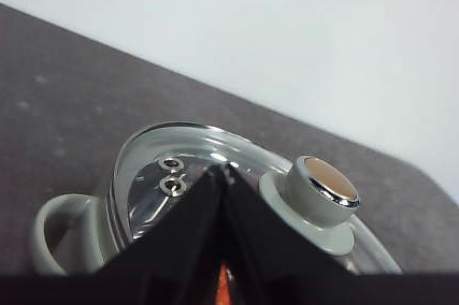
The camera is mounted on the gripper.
tool tip to the knob seen at (x=320, y=188) along axis	13.3 centimeters
the knob seen at (x=320, y=188) L/R of the gripper	Right
wrist image vertical delta from the tool axis to the knob seen at (x=320, y=188)	Down 8.8 centimeters
